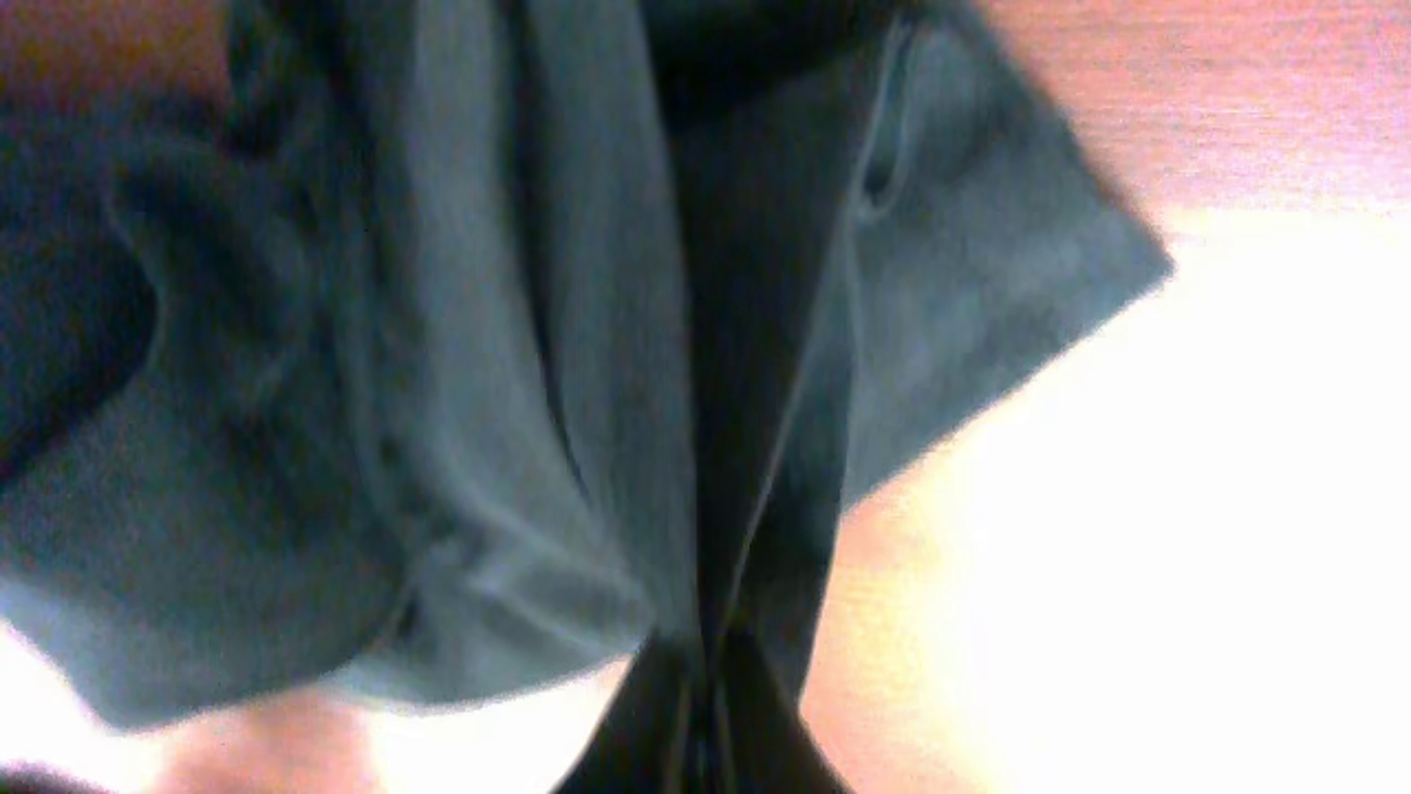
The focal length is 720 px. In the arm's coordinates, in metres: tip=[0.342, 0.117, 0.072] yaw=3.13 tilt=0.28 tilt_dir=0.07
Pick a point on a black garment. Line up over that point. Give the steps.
Black garment: pixel (488, 334)
Going straight down, the gripper lands at: (790, 416)
Offset right in the image ~ -0.068 m
Offset up in the image ~ 0.014 m
Image right, in the arm's axes = (cos(yaw), sin(yaw)) = (cos(3.13), sin(3.13)) = (-1.000, 0.012)
Image up, in the arm's axes = (-sin(yaw), cos(yaw)) = (-0.012, -1.000)
Move = offset right * image right + offset up * image up = -0.068 * (-1.000, 0.012) + 0.014 * (-0.012, -1.000) = (0.068, -0.015) m
New position = tip + move = (0.342, 0.117) + (0.068, -0.015) = (0.410, 0.102) m
Distance to move = sqrt(0.068**2 + (-0.015)**2) = 0.070 m
Already lined up (within 0.02 m)? 0.070 >= 0.02, so no
